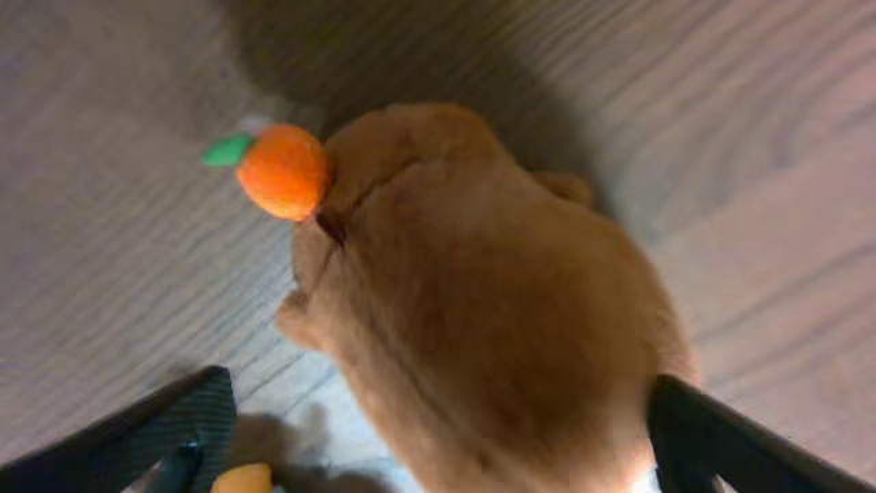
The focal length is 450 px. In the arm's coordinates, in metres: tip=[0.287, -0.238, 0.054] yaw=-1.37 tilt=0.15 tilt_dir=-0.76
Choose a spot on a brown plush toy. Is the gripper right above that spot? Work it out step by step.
Brown plush toy: pixel (479, 301)
Going straight down, the gripper lands at: (433, 407)
Error right in the picture ~ 0.009 m
Error up in the picture ~ 0.026 m
Picture right, in the arm's axes = (cos(yaw), sin(yaw)) = (cos(-1.37), sin(-1.37)) = (0.199, -0.980)
Picture up, in the arm's axes = (-sin(yaw), cos(yaw)) = (0.980, 0.199)
Move = error right * picture right + error up * picture up = 0.009 * (0.199, -0.980) + 0.026 * (0.980, 0.199) = (0.027, -0.004) m
Goal = tip + move = (0.287, -0.238) + (0.027, -0.004) = (0.314, -0.242) m
Length of the move = sqrt(0.027**2 + (-0.004)**2) = 0.027 m
Lined up (within 0.02 m)? 0.027 >= 0.02, so no
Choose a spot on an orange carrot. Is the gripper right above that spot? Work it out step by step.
Orange carrot: pixel (284, 170)
Going straight down, the gripper lands at: (433, 407)
Error right in the picture ~ -0.029 m
Error up in the picture ~ 0.048 m
Picture right, in the arm's axes = (cos(yaw), sin(yaw)) = (cos(-1.37), sin(-1.37)) = (0.199, -0.980)
Picture up, in the arm's axes = (-sin(yaw), cos(yaw)) = (0.980, 0.199)
Move = error right * picture right + error up * picture up = -0.029 * (0.199, -0.980) + 0.048 * (0.980, 0.199) = (0.041, 0.038) m
Goal = tip + move = (0.287, -0.238) + (0.041, 0.038) = (0.328, -0.200) m
Length of the move = sqrt(0.041**2 + 0.038**2) = 0.056 m
Lined up (within 0.02 m)? 0.056 >= 0.02, so no
